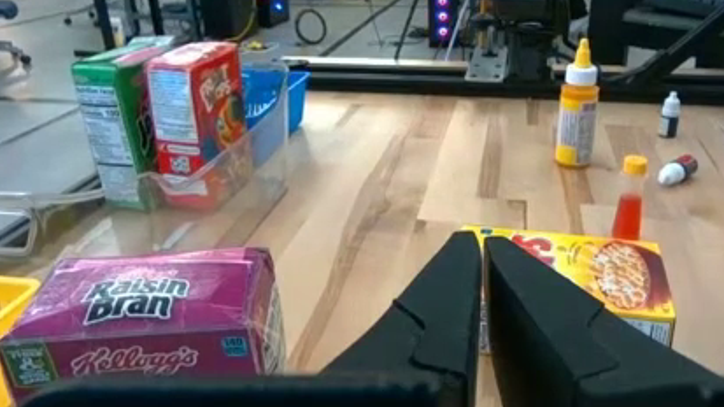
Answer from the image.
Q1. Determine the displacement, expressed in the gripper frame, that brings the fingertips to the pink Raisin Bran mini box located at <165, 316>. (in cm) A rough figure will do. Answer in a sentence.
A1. Your fingertips get to the pink Raisin Bran mini box located at <165, 316> if you move the hand 9 cm left, 5 cm down and 5 cm forward.

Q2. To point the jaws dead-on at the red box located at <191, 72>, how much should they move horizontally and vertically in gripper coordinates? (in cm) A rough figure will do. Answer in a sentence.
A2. Aligning the claw with the red box located at <191, 72> in the end effector's frame takes 20 cm left and 3 cm down.

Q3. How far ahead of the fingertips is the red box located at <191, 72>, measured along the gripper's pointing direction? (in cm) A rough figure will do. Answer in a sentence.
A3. Projected onto the approach axis, the distance from the fingertips to the red box located at <191, 72> comes to 34 cm.

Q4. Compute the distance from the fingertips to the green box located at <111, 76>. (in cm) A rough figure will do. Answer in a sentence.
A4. The green box located at <111, 76> sits 42 cm from the gripper's fingertips.

